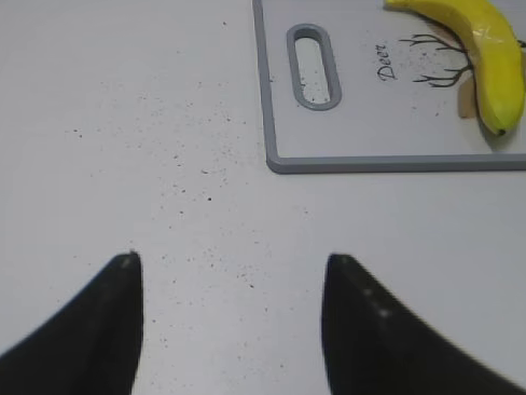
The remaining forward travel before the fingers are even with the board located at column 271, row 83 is 35.0 centimetres.
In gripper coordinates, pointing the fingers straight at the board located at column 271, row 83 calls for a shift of 3.7 centimetres to the right and 3.3 centimetres down.
